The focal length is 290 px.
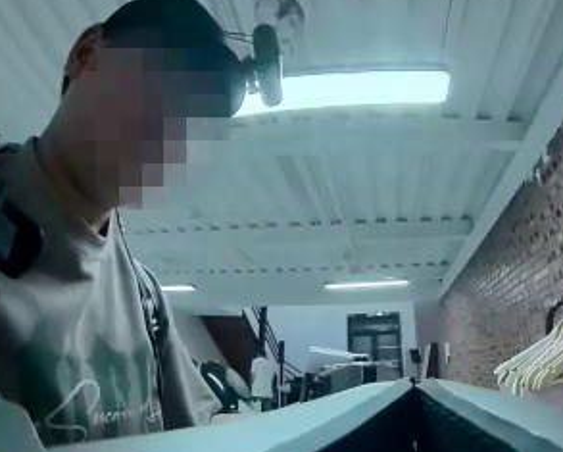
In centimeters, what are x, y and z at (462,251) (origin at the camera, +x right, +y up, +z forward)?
(200.4, -28.9, 285.0)

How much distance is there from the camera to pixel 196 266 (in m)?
4.690

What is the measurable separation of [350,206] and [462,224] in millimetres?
1269

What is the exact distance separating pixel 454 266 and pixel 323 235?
1.711 m

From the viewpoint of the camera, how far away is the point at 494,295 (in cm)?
187.6

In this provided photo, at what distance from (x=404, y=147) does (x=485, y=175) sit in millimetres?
994

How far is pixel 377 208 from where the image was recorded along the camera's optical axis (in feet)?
9.171

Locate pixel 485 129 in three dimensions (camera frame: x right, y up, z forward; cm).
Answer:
(125.1, 66.1, 150.8)

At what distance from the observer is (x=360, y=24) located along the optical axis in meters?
1.273

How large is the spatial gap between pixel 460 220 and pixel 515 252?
4.369 ft

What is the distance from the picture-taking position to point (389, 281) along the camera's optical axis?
3.633 metres

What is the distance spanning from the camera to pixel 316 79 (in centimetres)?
117.6

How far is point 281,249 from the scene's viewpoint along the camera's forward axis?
3827 mm

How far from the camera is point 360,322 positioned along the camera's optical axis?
510.0 cm

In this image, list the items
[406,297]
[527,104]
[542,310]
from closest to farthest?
[542,310]
[527,104]
[406,297]

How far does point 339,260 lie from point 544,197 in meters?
3.052

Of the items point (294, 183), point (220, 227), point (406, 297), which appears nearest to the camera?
point (294, 183)

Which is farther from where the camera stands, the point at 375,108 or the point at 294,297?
the point at 294,297

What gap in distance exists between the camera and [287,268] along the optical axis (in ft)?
14.667

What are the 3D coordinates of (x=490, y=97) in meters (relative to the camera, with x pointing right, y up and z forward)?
(1.201, 0.838, 1.379)

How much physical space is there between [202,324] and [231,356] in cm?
110.9

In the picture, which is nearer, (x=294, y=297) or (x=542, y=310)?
(x=542, y=310)
